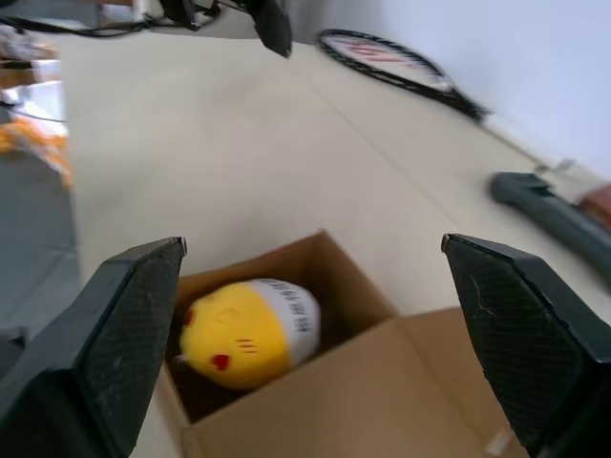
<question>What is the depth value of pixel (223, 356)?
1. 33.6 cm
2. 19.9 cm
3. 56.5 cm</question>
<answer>2.</answer>
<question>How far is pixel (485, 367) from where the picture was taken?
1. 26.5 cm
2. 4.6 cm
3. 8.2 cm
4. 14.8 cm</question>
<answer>3.</answer>
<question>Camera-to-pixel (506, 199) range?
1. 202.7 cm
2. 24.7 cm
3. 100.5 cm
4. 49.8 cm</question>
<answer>4.</answer>
